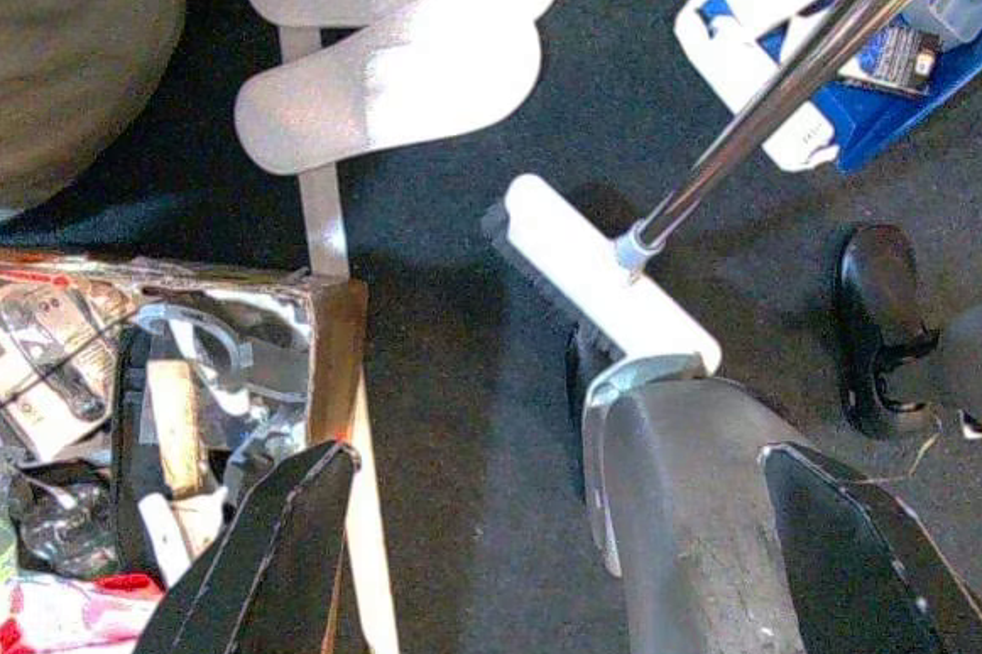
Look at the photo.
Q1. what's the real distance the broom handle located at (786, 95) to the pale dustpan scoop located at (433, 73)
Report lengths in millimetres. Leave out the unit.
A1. 373

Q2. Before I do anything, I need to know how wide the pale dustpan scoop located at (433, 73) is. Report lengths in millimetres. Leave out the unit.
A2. 96

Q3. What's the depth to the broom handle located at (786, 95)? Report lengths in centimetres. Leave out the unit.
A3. 27

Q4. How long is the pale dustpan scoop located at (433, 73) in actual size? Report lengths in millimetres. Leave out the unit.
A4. 264

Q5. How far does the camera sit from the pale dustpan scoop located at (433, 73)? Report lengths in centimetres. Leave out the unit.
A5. 57

